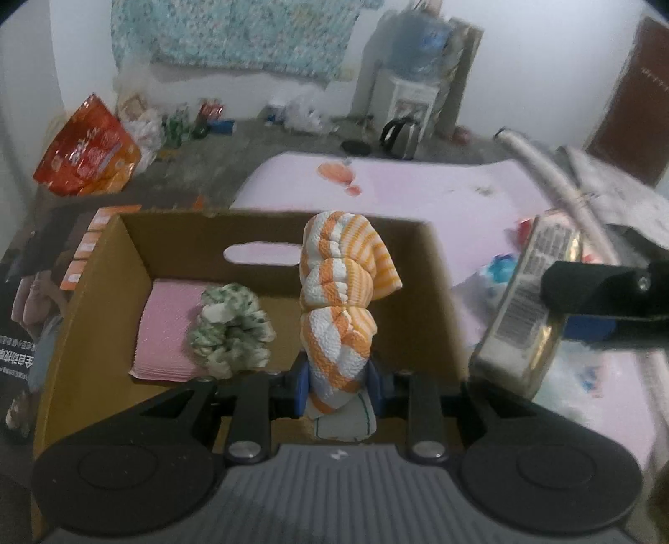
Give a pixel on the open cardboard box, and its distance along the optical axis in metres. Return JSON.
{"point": [88, 293], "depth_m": 0.181}
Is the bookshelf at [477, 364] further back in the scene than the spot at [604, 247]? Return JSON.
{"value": null}
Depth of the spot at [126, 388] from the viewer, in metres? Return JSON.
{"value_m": 0.227}
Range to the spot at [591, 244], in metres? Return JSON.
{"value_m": 0.450}
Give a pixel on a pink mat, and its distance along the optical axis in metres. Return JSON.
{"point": [418, 188], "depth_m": 0.511}
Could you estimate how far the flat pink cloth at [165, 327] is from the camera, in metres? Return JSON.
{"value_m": 0.260}
